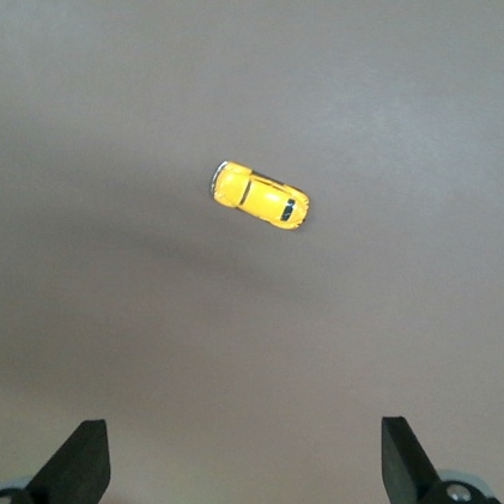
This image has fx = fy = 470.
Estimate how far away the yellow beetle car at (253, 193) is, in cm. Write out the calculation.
Real size ≈ 10.8 cm
Opposite edges: (213, 177), (305, 214)
Apparent size = sqrt((305 - 213)^2 + (214 - 177)^2) = 99 px
Distance = focal length * real size / apparent size = 470 * 10.8 / 99 = 51.3 cm
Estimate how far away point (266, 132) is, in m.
0.52
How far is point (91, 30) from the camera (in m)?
0.50
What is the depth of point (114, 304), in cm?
56.8
